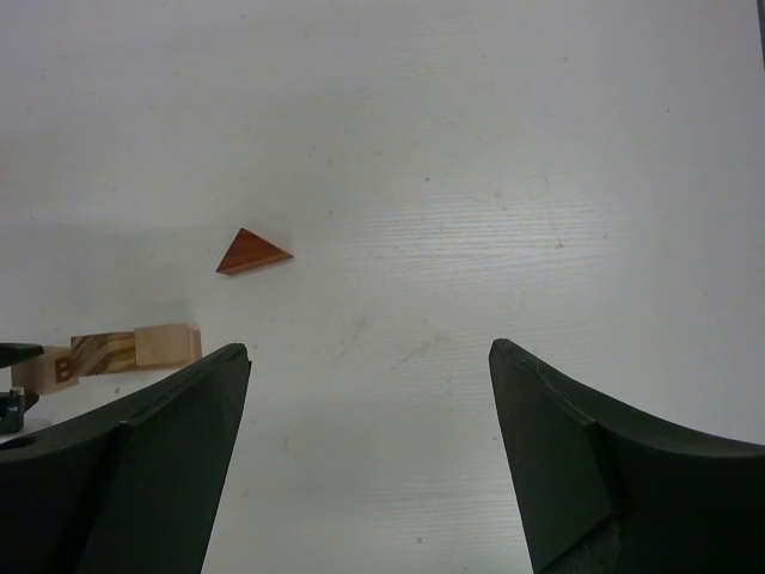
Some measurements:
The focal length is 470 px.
The reddish-brown triangle at <252, 252> within 400 millimetres of the fingers' ends?
Yep
